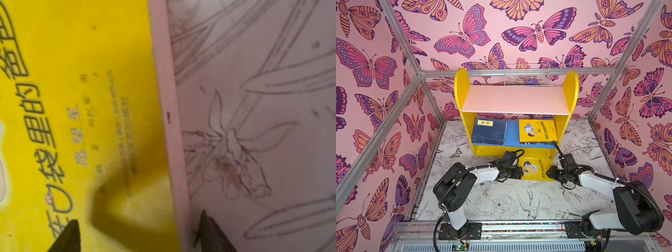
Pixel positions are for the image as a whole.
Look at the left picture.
By how much should the gripper move forward to bring its tips level with the cover @ (28, 112)? 3 cm
Left or right: where is the cover @ (28, 112) relative to the jaws? left
